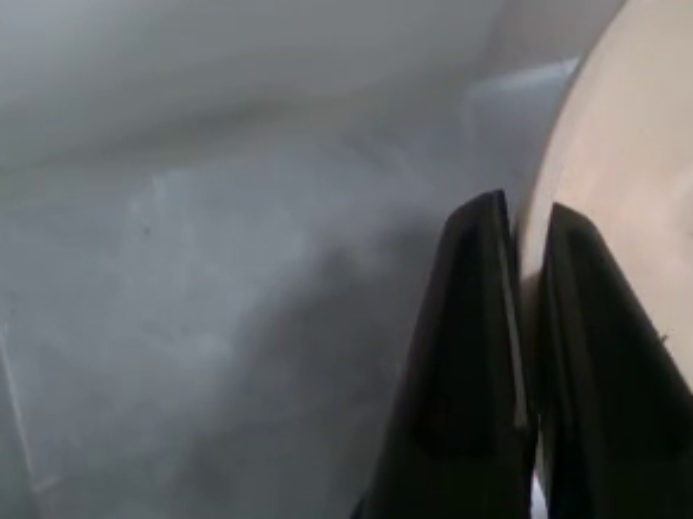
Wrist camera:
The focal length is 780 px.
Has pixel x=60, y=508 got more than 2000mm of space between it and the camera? No
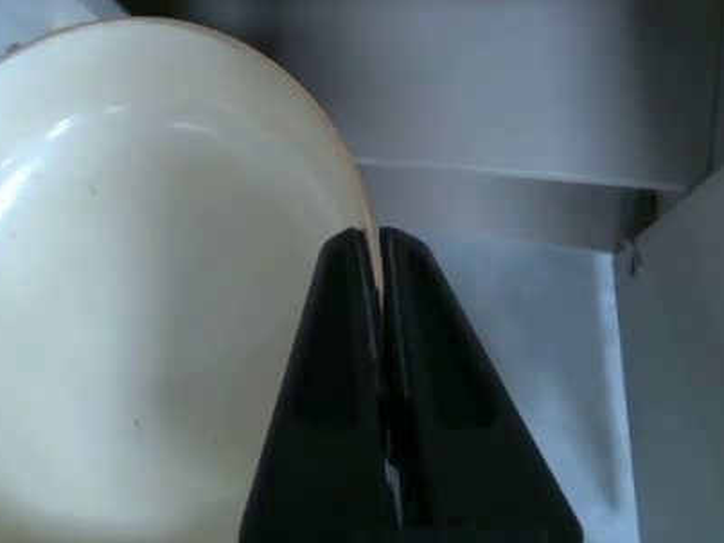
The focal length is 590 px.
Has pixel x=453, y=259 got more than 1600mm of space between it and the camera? No
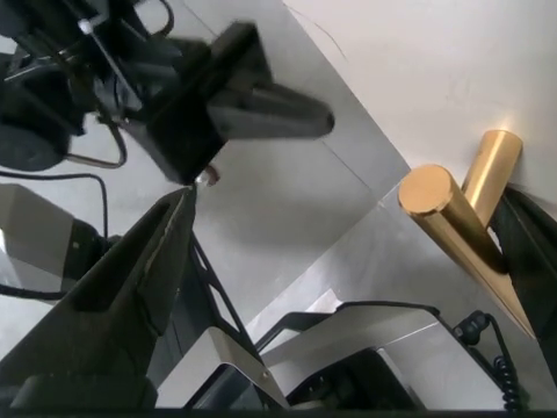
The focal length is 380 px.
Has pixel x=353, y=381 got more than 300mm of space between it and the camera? Yes
